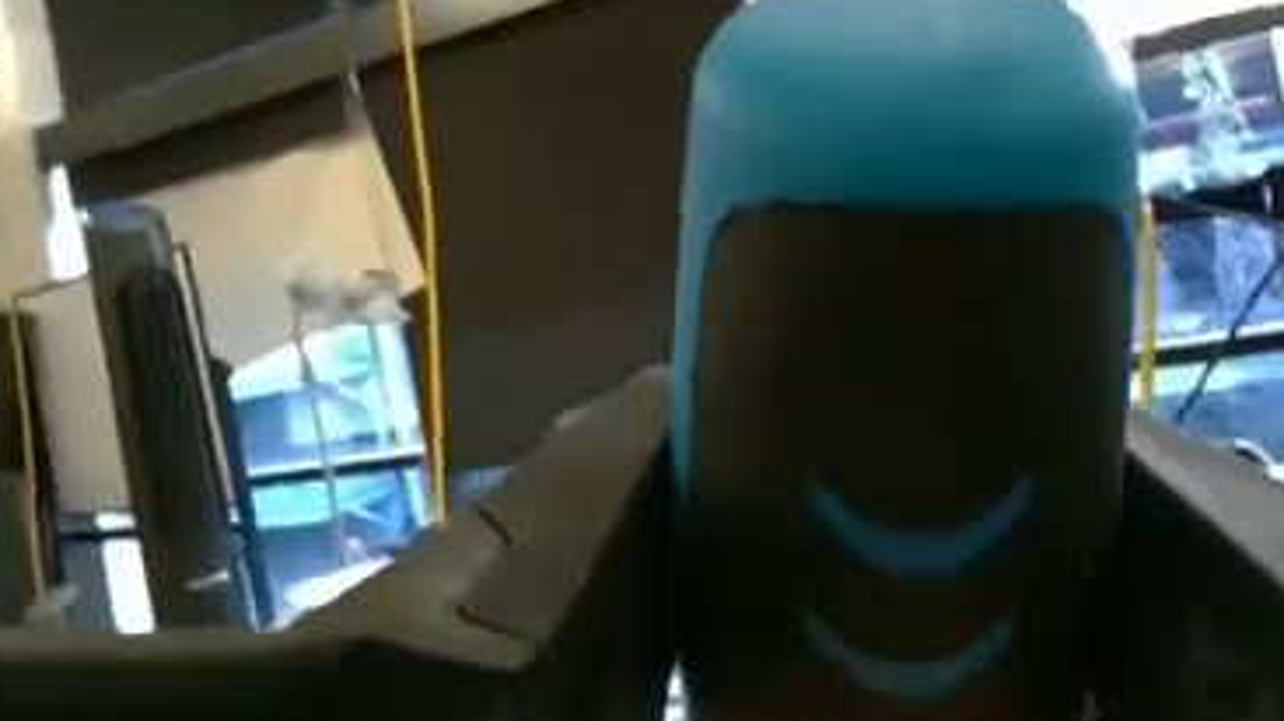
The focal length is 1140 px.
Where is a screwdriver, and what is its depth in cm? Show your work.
Location: (907, 404)
Opposite edges: (673, 407), (1124, 428)
Size in pixels = √((1124 − 673)² + (428 − 407)²) = 451 px
Real size ≈ 3.2 cm
Distance = focal length × real size ÷ size in pixels = 1140 × 3.2 ÷ 451 = 8.1 cm
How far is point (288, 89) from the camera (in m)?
4.12
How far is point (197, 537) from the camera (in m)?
1.81
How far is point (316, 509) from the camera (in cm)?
426.8
